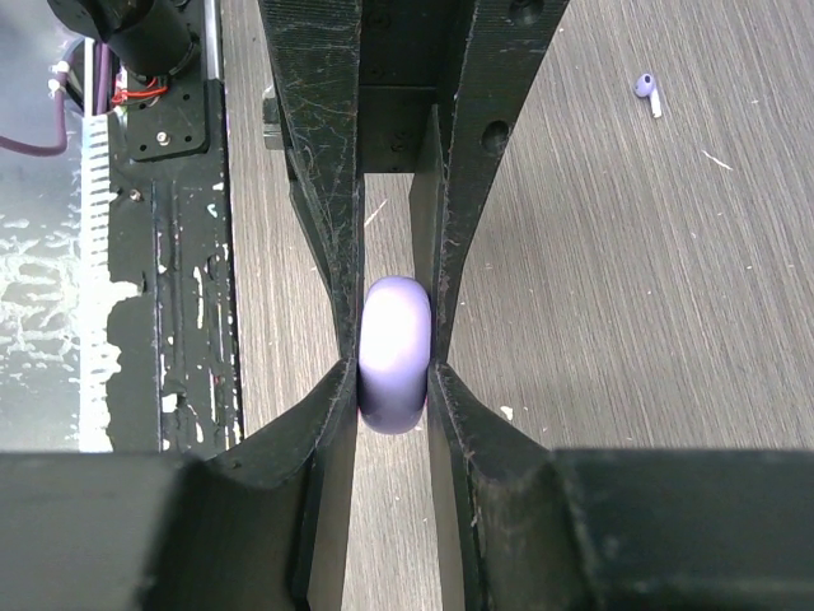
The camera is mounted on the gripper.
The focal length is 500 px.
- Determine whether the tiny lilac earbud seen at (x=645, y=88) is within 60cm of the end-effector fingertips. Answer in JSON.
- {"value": true}
